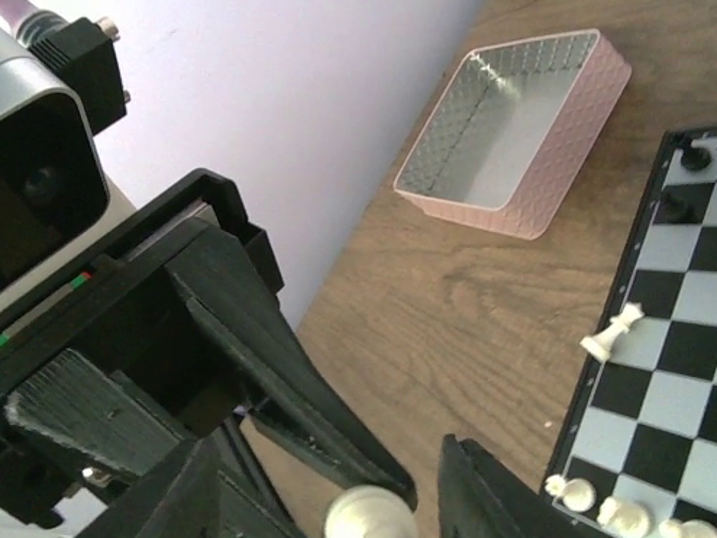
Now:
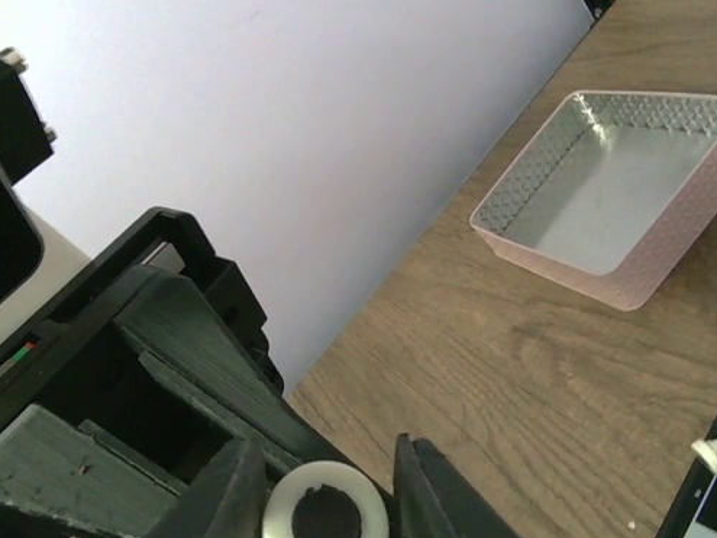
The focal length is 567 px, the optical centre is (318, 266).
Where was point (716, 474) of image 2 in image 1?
[603, 362]
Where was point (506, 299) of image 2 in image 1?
[437, 252]
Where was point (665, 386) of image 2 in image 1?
[567, 298]
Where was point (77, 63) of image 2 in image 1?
hidden
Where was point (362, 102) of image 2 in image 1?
[288, 97]
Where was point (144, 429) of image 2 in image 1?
moved
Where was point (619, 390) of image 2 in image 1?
[531, 310]
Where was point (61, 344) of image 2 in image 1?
moved
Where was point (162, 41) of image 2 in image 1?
hidden
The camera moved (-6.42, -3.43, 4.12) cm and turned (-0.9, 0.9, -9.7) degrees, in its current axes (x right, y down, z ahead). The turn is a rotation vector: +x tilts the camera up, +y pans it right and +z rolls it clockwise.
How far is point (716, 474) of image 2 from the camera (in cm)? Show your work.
Same point in image 1: (603, 362)
Lens distortion: small
Without the rotation = (603, 362) rotated by (0.9, -0.9, 9.7) degrees = (572, 398)
Parallax in x = 572 - 716 = -144 px
Pixels from centre = 572 - 318 = 254 px
Depth = (focal length * move right - pixels from centre * move ahead) / parallax = (567 * (-6.42) - 254 * 4.12) / (-144) = (-3640.14 - 1046.48) / (-144) = -4686.62 / (-144) = 32.5 cm
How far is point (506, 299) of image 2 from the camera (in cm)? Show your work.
Same point in image 1: (437, 252)
Lens distortion: small
Without the rotation = (437, 252) rotated by (0.9, -0.9, 9.7) degrees = (429, 263)
Parallax in x = 429 - 506 = -77 px
Pixels from centre = 429 - 318 = 111 px
Depth = (focal length * move right - pixels from centre * move ahead) / parallax = (567 * (-6.42) - 111 * 4.12) / (-77) = (-3640.14 - 457.32) / (-77) = -4097.46 / (-77) = 53.2 cm
